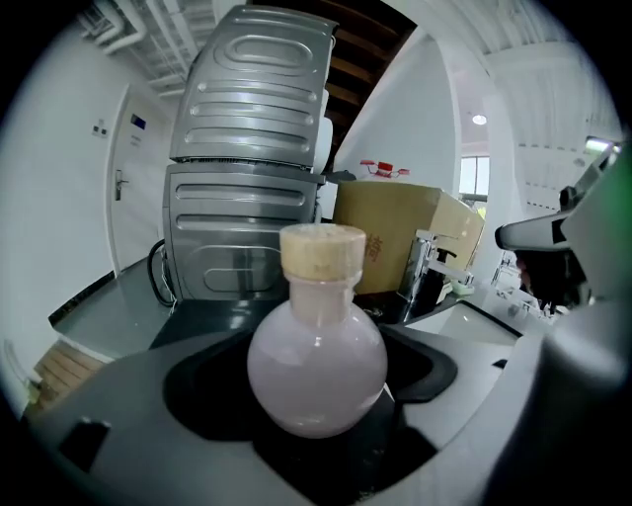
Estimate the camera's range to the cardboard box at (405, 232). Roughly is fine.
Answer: 39 cm
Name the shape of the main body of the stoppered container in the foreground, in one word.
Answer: Round
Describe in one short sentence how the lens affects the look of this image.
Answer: The wide-angle lens bends straight lines and leaves the corners dark.
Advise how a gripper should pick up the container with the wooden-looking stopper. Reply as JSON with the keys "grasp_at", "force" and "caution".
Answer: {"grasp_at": "the neck, below the stopper", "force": "gentle but firm", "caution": "keep it upright and do not lift by the stopper alone, as it may come loose"}
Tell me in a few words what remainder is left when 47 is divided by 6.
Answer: A remainder of 5
